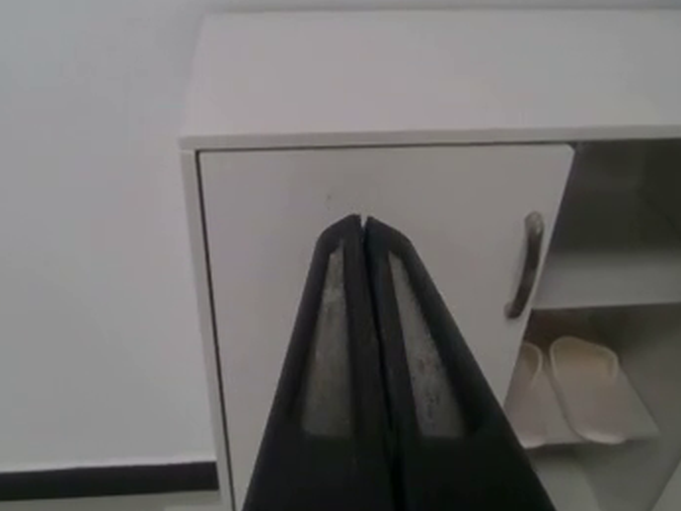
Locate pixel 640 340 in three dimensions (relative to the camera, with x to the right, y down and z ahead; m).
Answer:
(0.324, 0.092, 0.711)

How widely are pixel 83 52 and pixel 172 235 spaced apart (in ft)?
0.663

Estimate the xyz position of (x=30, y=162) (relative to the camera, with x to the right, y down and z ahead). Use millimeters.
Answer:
(-300, -90, 608)

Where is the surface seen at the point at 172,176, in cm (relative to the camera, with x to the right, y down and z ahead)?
(-16.7, -7.8, 63.4)

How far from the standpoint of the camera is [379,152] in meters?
0.361

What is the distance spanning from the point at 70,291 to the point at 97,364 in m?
0.114

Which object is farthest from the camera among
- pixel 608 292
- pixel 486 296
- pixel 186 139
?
pixel 608 292

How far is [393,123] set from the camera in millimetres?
361

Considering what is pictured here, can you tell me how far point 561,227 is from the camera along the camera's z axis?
2.117ft

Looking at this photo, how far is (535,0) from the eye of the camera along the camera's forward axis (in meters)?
0.588

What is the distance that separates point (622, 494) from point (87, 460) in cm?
68.6

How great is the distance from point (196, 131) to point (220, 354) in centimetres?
15.7

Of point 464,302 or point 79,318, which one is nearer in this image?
point 464,302

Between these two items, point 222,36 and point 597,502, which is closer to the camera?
point 222,36

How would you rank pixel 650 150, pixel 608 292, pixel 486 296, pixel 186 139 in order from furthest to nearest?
pixel 650 150 > pixel 608 292 > pixel 486 296 > pixel 186 139

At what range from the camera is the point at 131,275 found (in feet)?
2.287

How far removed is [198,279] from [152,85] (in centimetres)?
27.3

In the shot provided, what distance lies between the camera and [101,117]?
23.29 inches

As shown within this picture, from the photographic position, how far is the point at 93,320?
2.387ft

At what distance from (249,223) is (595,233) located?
1.321 ft

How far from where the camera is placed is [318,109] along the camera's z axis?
37.1 cm

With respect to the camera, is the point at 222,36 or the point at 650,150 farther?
the point at 650,150

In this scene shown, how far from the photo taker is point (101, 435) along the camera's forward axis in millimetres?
840
